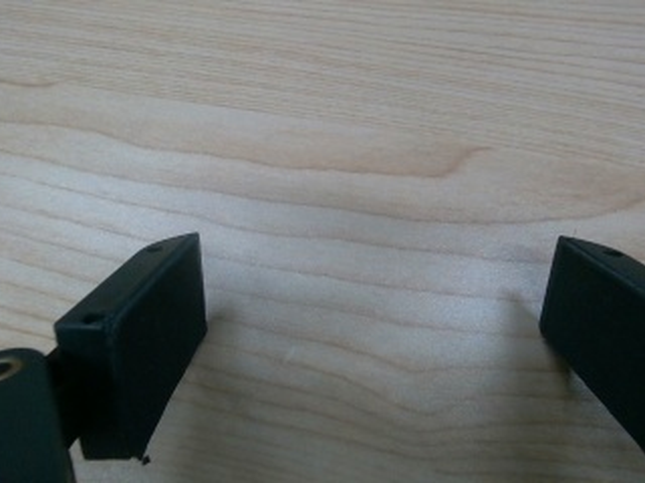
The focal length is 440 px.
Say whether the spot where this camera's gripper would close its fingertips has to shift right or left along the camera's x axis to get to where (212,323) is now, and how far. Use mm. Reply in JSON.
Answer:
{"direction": "left", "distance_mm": 37}

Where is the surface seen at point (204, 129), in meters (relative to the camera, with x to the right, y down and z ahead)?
(-0.035, -0.033, 0.131)

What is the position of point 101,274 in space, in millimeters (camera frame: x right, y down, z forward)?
(-55, 8, 109)

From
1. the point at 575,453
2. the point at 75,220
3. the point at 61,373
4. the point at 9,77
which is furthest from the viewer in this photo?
the point at 9,77

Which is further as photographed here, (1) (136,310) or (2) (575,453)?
(2) (575,453)

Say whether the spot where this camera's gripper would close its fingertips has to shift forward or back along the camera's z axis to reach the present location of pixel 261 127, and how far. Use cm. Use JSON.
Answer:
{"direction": "forward", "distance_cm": 1.8}

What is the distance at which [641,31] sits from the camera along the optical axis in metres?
0.148

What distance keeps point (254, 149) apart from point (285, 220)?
0.026 meters

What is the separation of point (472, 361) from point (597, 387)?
2.7cm

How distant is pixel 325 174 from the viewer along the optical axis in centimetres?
12.2

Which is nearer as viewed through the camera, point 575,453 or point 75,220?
point 575,453

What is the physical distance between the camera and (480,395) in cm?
9.5

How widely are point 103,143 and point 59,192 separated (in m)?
0.019

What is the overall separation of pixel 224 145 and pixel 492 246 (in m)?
0.079

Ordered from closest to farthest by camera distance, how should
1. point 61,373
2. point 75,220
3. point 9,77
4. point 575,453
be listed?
1. point 61,373
2. point 575,453
3. point 75,220
4. point 9,77

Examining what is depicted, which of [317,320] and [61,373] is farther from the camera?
[317,320]

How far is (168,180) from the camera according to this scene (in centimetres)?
12.2

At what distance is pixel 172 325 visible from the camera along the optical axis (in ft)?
0.249

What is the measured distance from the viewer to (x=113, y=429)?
63mm

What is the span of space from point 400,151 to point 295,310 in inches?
2.18

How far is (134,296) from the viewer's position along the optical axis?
2.58 inches

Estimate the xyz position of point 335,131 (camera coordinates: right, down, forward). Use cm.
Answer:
(0.4, -3.2, 13.0)

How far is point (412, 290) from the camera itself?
0.348 ft

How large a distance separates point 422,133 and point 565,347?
2.77 inches

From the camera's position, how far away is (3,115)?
0.135 meters

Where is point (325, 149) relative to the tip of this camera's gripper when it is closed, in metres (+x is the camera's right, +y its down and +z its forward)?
(-0.010, -0.033, 0.014)

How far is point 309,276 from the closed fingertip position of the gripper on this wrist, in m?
0.015
